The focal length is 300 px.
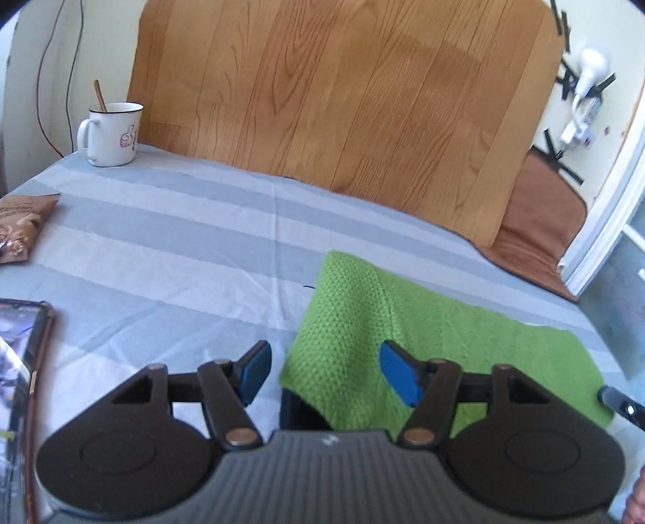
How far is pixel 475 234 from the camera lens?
55.6cm

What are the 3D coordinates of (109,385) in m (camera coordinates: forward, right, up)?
(0.133, -0.128, -0.062)

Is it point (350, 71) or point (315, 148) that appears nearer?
point (350, 71)

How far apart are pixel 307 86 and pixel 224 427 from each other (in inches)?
18.72

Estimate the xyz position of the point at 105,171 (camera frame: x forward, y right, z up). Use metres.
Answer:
(0.301, -0.297, 0.142)

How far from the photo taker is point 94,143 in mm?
287

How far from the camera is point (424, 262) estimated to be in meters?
0.393

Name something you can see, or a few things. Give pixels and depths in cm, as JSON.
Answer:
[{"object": "mug", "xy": [112, 135], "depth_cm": 29.3}]

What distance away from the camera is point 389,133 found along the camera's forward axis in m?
0.457

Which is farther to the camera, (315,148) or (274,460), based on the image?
(315,148)

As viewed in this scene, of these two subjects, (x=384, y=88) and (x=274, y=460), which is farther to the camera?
(x=384, y=88)

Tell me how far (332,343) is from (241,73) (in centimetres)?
43.8

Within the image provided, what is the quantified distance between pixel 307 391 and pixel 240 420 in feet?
0.231

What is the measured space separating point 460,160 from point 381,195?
16.8 cm

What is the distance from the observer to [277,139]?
1.471 feet

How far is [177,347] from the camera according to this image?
17.4 centimetres

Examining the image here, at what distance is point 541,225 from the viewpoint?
0.572 metres

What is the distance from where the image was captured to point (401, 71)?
38.9 cm
